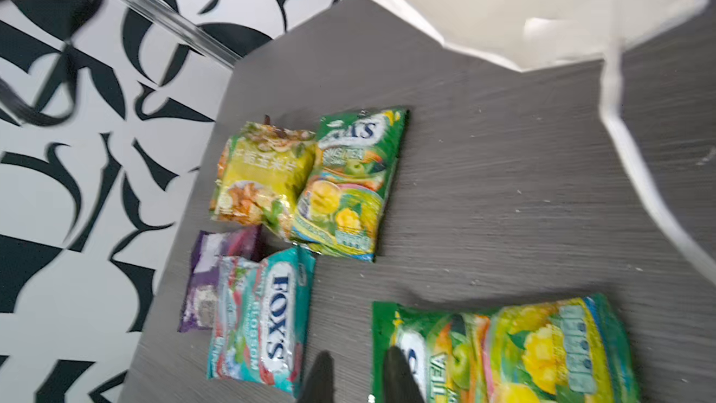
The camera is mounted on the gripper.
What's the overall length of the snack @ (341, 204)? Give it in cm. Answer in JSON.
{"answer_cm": 14.8}
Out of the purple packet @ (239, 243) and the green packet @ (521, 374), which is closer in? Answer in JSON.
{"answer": "green packet"}
